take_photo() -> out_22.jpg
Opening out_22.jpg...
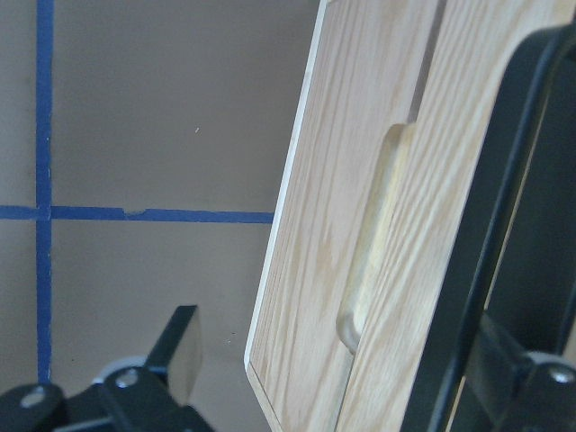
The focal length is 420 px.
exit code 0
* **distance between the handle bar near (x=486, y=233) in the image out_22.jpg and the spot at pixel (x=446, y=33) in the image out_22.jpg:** 113 mm
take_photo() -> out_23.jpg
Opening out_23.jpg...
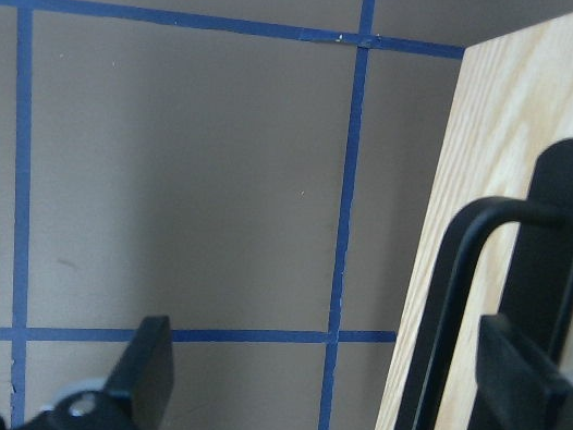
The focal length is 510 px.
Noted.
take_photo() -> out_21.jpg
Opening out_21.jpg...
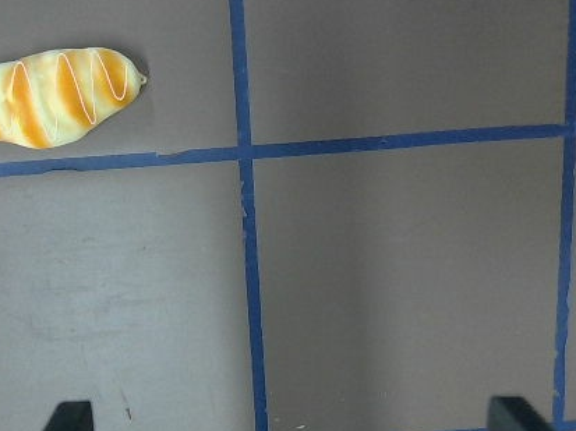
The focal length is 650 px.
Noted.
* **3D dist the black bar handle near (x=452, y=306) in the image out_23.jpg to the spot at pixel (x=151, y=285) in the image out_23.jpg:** 289 mm
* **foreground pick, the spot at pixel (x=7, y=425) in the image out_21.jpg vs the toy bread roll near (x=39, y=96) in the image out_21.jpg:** the toy bread roll near (x=39, y=96) in the image out_21.jpg
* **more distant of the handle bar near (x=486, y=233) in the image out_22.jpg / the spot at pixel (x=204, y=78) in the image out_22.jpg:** the spot at pixel (x=204, y=78) in the image out_22.jpg
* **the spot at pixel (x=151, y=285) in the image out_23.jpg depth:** 389 mm
